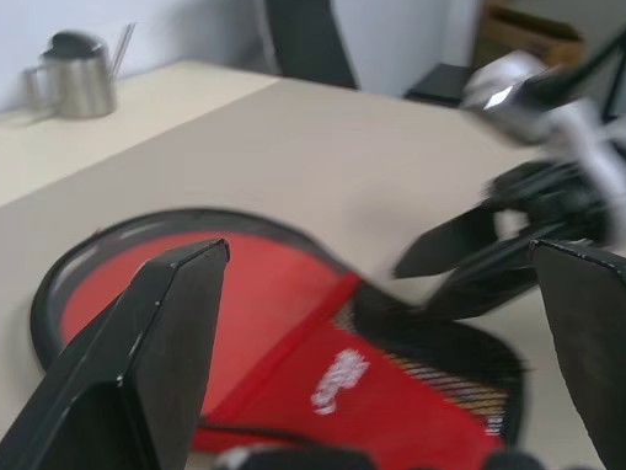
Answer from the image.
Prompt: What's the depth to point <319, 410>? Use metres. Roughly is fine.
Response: about 0.23 metres

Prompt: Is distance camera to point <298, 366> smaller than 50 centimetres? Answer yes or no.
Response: yes

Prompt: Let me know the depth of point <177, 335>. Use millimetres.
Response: about 74 millimetres

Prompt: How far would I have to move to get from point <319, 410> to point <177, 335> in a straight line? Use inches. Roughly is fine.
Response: about 7 inches

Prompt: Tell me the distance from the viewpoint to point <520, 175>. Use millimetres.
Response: about 247 millimetres

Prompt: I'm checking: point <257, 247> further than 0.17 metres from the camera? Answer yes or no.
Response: yes

